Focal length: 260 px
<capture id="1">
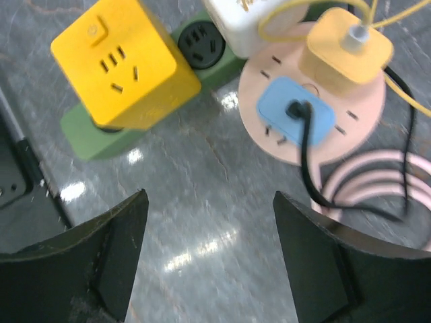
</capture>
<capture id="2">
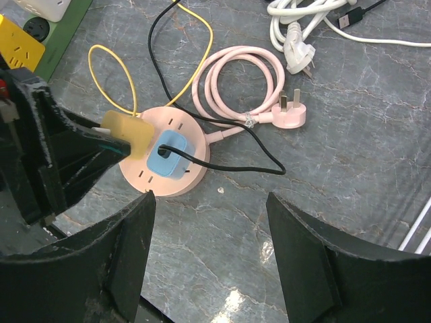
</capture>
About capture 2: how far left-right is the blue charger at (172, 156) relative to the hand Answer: left by 0.036 m
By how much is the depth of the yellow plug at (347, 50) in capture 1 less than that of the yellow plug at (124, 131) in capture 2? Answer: 0.110 m
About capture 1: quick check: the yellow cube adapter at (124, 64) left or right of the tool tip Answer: left
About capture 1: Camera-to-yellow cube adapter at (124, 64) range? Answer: about 0.145 m
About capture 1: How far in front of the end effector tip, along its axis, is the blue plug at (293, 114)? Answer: about 0.030 m
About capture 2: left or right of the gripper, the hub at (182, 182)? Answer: left
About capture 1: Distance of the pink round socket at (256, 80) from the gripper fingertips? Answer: about 0.096 m
